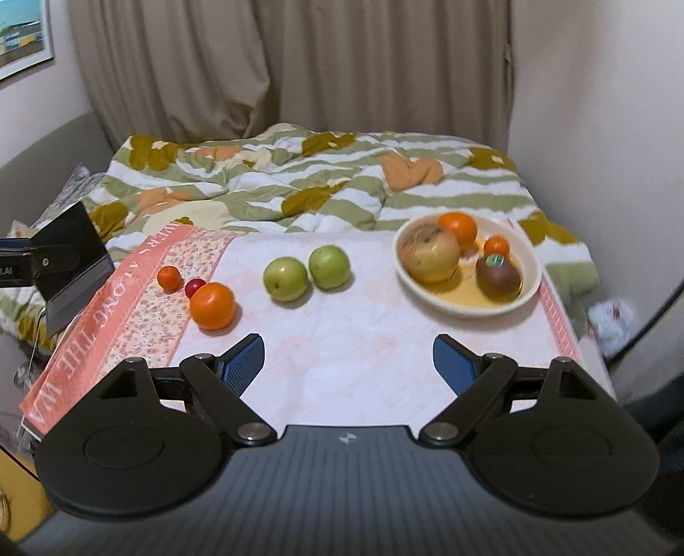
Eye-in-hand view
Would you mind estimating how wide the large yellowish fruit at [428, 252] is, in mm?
About 74 millimetres, judging by the image.
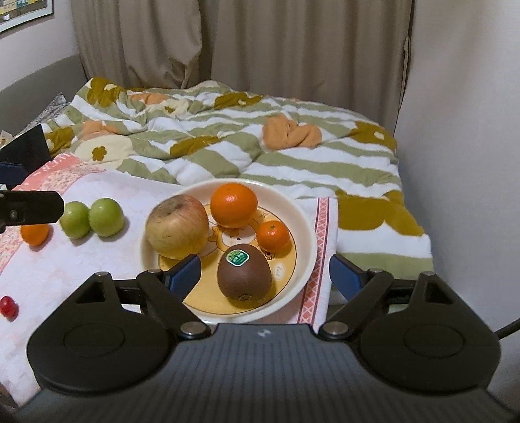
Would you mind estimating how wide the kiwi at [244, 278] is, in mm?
About 51 millimetres, judging by the image.
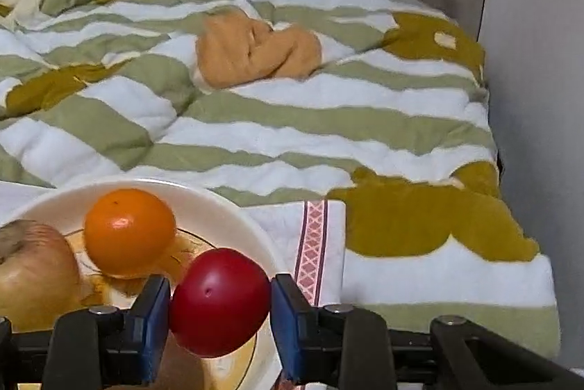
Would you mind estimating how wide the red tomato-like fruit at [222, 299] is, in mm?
About 25 millimetres, judging by the image.
